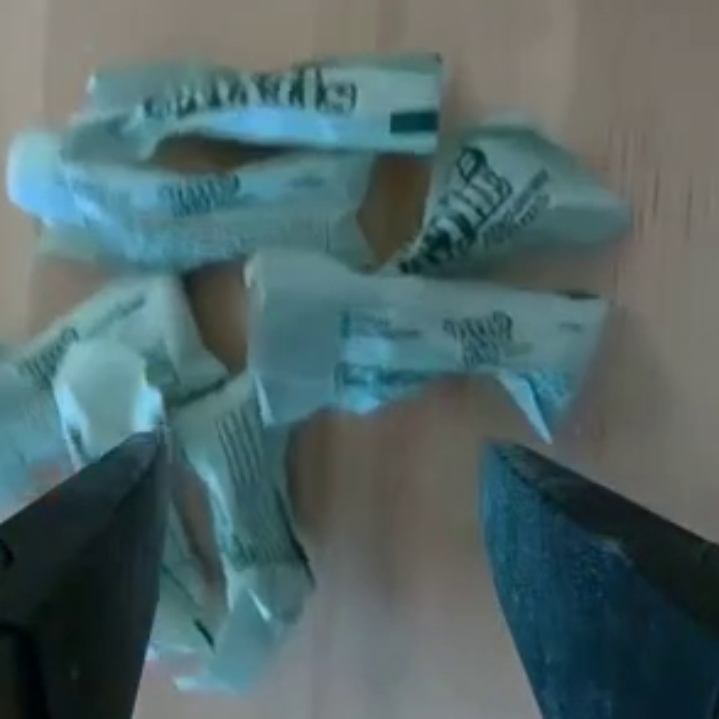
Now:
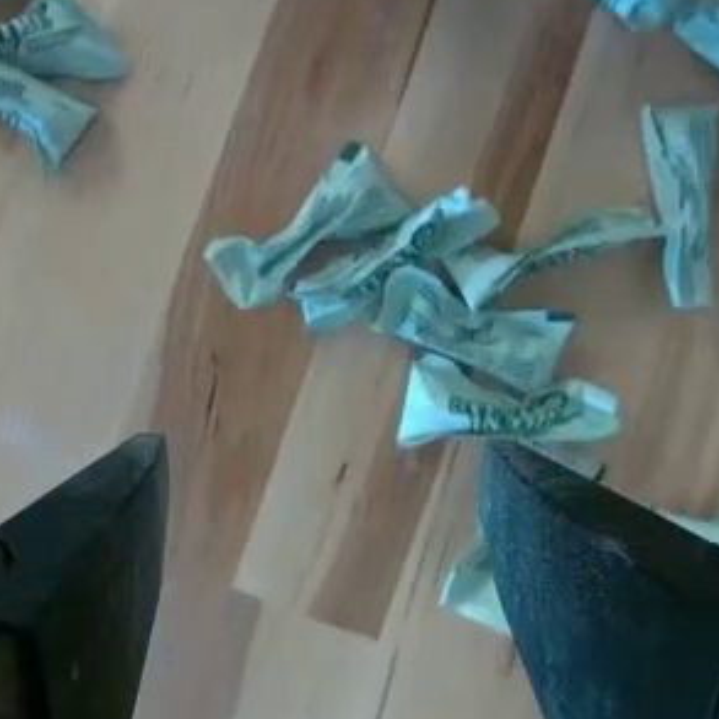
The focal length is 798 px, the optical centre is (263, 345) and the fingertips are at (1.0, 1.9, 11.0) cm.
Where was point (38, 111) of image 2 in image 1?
[544, 358]
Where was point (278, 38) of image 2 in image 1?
out of view
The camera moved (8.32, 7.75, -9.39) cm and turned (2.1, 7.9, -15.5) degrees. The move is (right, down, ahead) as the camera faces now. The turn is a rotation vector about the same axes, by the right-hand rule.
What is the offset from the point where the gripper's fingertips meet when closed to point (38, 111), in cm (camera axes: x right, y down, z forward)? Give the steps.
Match in image 1: (544, 358)
Lens distortion: small
With the camera's turn undone = (544, 358) rotated by (-2.1, -7.9, 15.5) degrees = (410, 444)
Shift in x = 410 - 38 = 372 px
Pixels from centre = 410 - 263 = 147 px
Depth = (focal length * move right - pixels from centre * move ahead) / shift = (798 * 8.32 - 147 * (-9.39)) / 372 = (6639.36 - (-1380.33)) / 372 = 8019.69 / 372 = 21.6 cm
Right of the camera = (x - centre x) * depth / focal length = (38 - 263) * 21.6 / 798 = -6.1 cm
Down from the camera = (y - centre y) * depth / focal length = (111 - 345) * 21.6 / 798 = -6.3 cm
Offset = (right, down, depth) - fingertips = (-6.1, -6.3, 21.6) - (1.0, 1.9, 11.0) = (-7.1, -8.2, 10.6) cm
Is that point where the fingertips would close? no
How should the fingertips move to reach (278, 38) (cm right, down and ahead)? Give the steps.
Match in image 1: out of view, so can't triangulate
Depth ~ 23.0 cm
Right of the camera = (x - centre x) * depth / focal length = (278 - 263) * 23.0 / 798 = 0.4 cm
Down from the camera = (y - centre y) * depth / focal length = (38 - 345) * 23.0 / 798 = -8.8 cm
Offset = (right, down, depth) - fingertips = (0.4, -8.8, 23.0) - (1.0, 1.9, 11.0) = (-0.6, -10.7, 12.0) cm
Is that point where the fingertips would close? no
